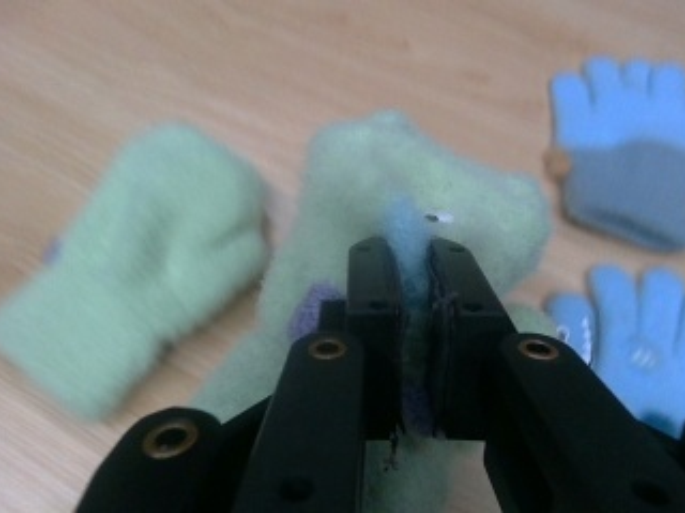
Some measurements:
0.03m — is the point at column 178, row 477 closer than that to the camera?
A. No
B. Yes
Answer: A. No
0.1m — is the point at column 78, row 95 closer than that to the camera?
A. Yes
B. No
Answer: B. No
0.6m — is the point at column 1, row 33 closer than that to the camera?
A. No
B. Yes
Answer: B. Yes
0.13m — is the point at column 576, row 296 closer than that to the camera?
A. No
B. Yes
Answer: A. No
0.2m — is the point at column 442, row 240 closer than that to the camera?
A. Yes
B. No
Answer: A. Yes
